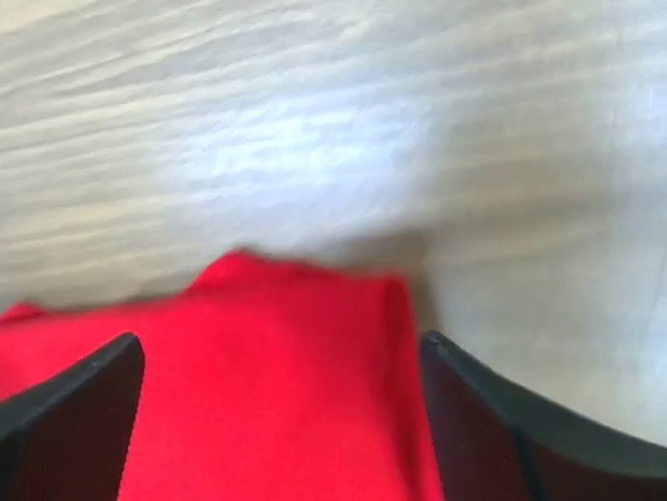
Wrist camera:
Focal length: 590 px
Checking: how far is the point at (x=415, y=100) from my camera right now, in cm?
19.2 centimetres from the camera.
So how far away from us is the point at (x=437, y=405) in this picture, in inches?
5.2 inches.
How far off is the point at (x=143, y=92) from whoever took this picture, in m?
About 0.225 metres.
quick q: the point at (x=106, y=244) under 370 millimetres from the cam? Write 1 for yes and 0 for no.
1
